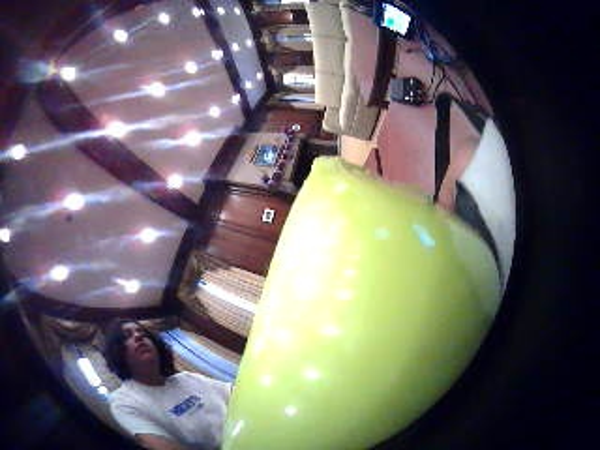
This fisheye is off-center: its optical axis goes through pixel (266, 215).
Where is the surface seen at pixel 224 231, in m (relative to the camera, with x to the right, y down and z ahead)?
(-1.200, 0.463, 4.029)

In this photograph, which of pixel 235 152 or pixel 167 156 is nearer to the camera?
pixel 167 156

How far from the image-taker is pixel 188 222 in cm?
418.1

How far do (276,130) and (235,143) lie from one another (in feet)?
4.879

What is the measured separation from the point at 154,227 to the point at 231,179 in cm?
255.3

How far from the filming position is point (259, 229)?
3.733m

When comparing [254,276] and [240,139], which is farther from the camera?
[240,139]

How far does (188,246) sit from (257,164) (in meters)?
3.243

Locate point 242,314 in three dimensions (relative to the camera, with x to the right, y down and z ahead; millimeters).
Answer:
(-571, 2411, 3076)

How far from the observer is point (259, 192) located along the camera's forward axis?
4.058 meters

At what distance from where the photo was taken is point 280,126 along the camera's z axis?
4561 mm

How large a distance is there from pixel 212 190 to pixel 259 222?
205.8 centimetres

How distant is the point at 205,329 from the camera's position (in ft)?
10.377

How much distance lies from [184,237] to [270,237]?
2692 millimetres

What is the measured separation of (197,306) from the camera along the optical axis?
343.5 cm

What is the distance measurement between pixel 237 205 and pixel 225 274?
1.957 meters

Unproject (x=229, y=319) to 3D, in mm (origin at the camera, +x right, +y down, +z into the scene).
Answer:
(-926, 2652, 3106)

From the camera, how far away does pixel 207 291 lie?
11.530ft

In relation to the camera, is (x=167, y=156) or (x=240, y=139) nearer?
(x=167, y=156)

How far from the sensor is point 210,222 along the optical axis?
14.003 ft

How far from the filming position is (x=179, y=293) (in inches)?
146.23
